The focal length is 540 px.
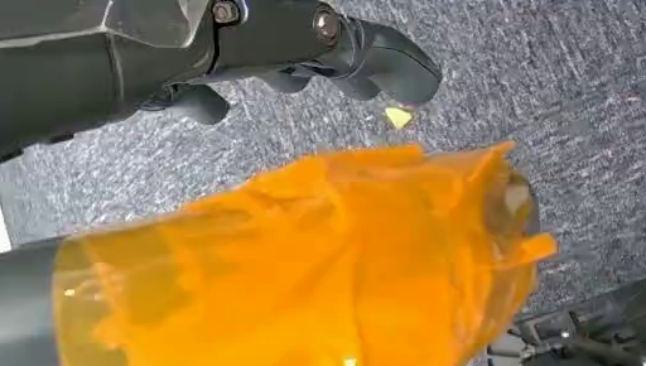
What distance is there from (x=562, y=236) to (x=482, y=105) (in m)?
0.16

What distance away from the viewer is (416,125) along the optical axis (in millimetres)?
633

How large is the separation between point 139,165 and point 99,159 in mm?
115

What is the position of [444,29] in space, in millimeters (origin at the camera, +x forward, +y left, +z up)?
(614, -132, 167)

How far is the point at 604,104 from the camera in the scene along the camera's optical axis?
1.717 ft

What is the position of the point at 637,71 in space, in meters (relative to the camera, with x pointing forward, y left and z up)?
(0.510, -0.284, 0.100)

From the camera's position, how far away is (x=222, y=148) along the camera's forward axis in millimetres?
793

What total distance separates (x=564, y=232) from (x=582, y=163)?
69 mm

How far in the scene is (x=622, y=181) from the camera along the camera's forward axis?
513mm

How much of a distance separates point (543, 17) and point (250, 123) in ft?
1.28

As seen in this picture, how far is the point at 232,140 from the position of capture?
2.569 ft

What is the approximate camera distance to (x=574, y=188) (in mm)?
536

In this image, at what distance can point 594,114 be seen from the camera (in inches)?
20.78

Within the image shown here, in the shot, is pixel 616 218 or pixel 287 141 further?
pixel 287 141

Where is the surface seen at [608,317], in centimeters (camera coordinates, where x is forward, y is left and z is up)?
(50.6, -26.5, -12.6)

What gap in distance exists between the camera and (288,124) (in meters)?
0.73

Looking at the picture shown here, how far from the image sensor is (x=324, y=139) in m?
0.70

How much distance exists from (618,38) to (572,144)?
4.02 inches

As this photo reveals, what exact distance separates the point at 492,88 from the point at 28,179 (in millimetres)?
932
